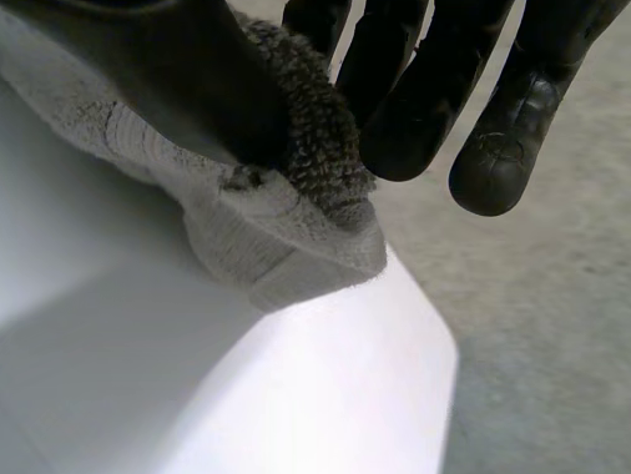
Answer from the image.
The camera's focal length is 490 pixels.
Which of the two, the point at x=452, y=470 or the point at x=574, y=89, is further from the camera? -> The point at x=452, y=470.
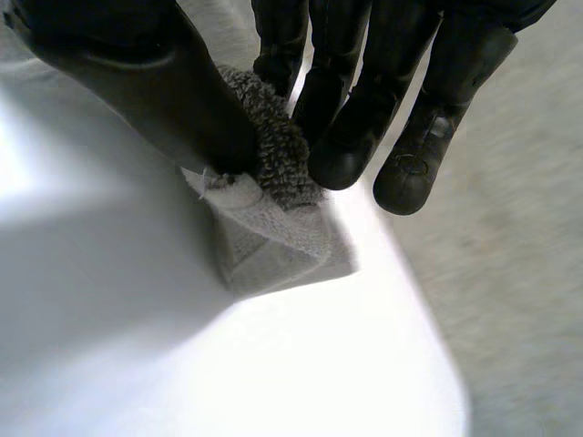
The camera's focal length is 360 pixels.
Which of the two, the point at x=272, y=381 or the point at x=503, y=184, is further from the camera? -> The point at x=503, y=184.
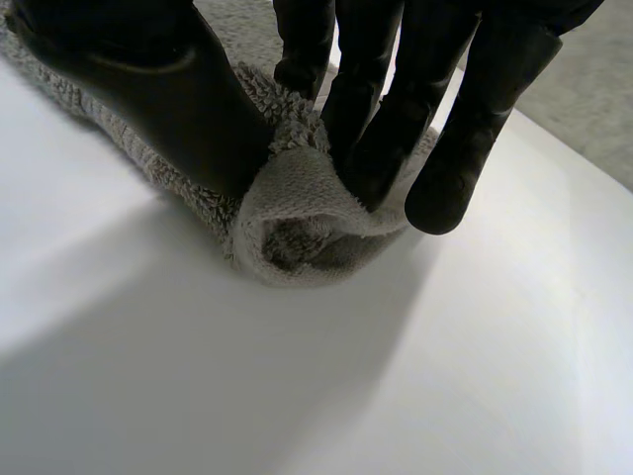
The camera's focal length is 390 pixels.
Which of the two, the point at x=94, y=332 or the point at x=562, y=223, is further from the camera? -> The point at x=562, y=223.
